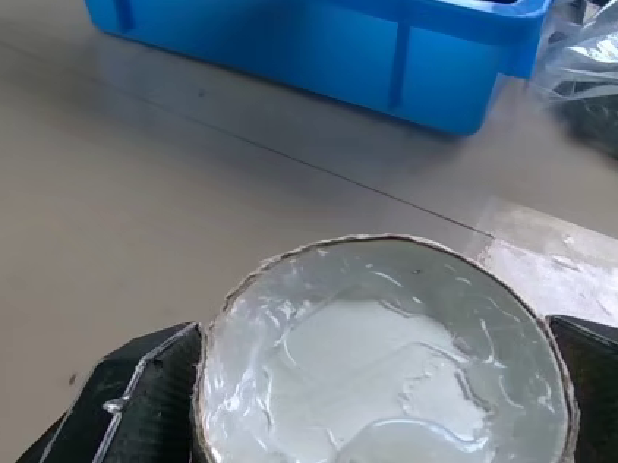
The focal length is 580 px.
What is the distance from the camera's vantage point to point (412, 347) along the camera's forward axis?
8.4cm

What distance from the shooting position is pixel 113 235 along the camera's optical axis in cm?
20.9

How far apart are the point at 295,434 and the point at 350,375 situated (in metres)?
0.01

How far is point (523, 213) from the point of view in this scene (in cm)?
22.8

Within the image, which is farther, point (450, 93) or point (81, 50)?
point (81, 50)

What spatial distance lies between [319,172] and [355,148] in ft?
0.07

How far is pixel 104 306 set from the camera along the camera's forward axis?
7.32 inches

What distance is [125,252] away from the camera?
0.20 meters

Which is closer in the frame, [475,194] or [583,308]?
[583,308]

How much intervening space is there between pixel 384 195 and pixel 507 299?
14.7 cm

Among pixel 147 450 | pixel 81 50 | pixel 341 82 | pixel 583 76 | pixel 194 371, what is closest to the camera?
pixel 147 450

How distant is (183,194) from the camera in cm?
22.7

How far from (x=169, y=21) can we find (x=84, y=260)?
0.14 meters

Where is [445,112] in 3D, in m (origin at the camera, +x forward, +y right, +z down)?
(0.246, 0.058, -0.050)

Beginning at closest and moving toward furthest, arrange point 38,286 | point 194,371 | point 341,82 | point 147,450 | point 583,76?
point 147,450
point 194,371
point 38,286
point 583,76
point 341,82

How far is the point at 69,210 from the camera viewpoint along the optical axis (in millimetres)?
217

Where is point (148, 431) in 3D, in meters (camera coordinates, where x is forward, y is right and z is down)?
(0.075, -0.021, 0.027)

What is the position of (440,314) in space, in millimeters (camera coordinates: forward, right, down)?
(88, 20, 13)

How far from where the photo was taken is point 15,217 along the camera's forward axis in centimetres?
21.3

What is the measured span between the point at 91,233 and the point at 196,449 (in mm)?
152

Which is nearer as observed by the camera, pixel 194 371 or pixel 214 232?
pixel 194 371

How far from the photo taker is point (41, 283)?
19.2 cm
